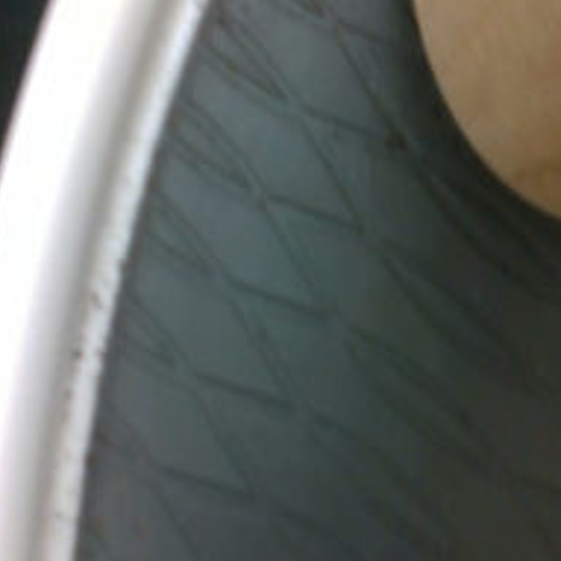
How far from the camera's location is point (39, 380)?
0.097 m

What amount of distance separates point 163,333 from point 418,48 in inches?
1.84

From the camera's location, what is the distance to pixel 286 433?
104mm

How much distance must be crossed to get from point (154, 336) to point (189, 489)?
0.050 ft

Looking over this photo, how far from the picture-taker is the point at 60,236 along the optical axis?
0.097 metres

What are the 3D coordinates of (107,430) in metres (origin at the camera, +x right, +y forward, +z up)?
(-0.024, 0.102, -0.014)

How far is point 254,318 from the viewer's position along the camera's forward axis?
0.104 meters

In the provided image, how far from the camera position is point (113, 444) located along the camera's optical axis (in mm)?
102

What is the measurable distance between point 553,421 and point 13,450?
0.075 metres

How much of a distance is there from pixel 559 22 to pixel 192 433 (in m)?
0.061

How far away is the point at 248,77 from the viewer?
106mm

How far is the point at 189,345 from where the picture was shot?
0.104 meters

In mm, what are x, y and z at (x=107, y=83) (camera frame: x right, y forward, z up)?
(-23, 99, 18)

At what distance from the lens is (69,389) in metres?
0.100

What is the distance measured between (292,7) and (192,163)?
0.021 meters

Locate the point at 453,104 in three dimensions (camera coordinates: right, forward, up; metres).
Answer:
(0.023, 0.095, 0.016)

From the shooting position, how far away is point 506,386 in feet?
0.345
